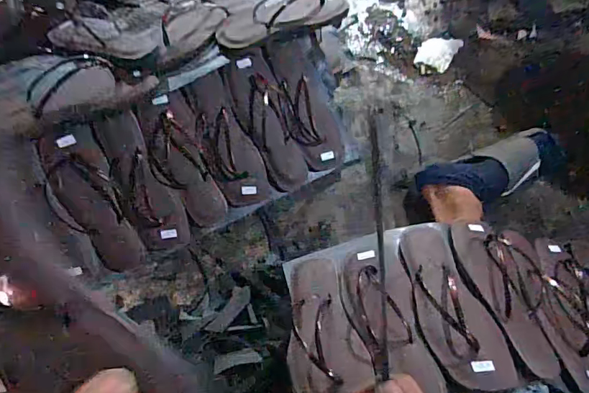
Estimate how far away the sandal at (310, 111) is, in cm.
82.1
